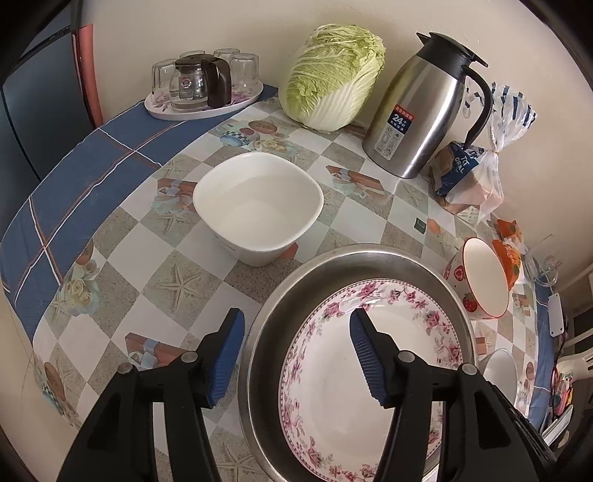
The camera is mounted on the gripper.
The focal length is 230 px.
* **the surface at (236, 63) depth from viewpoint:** 33.9cm.
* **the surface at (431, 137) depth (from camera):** 28.6cm.
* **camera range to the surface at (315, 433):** 13.3cm.
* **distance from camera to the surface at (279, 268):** 23.6cm.
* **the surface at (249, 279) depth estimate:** 22.4cm.
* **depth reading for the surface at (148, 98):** 34.7cm.
